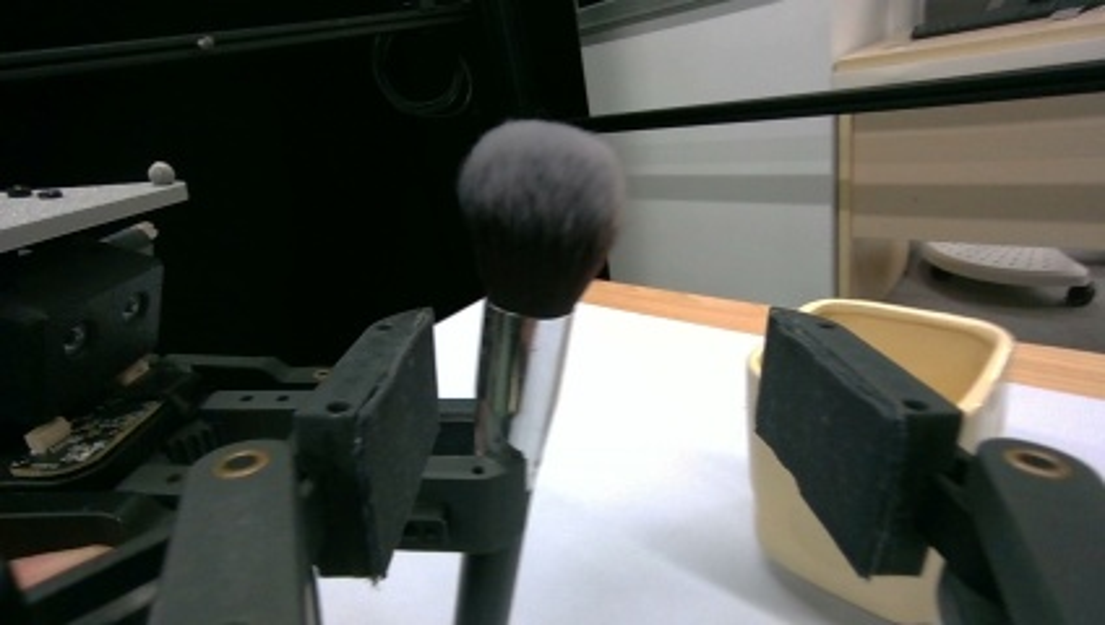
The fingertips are 18cm off the work surface.
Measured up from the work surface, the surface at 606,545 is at 0cm.
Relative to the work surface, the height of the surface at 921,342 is 10cm.
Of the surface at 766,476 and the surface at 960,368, the surface at 766,476 is lower.
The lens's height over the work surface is 23cm.
